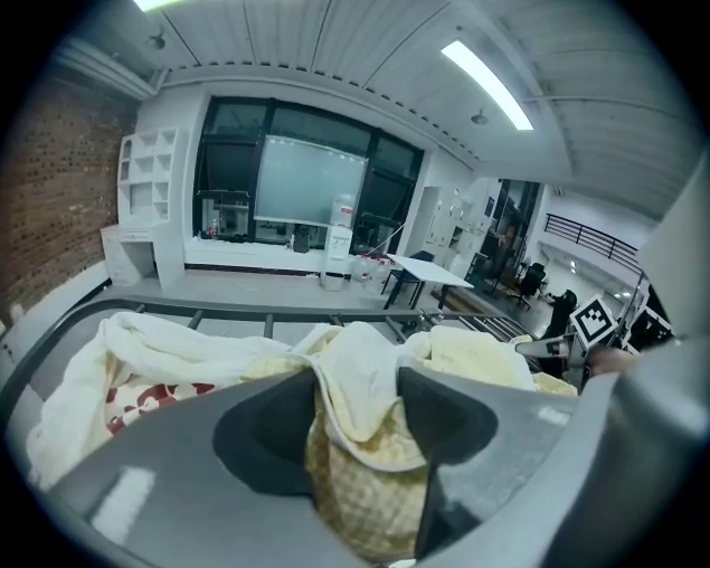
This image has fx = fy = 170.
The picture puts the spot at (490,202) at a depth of 3.16 m.
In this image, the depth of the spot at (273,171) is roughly 2.05 m.
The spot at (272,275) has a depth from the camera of 2.34 m.
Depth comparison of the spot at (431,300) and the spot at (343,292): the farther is the spot at (431,300).
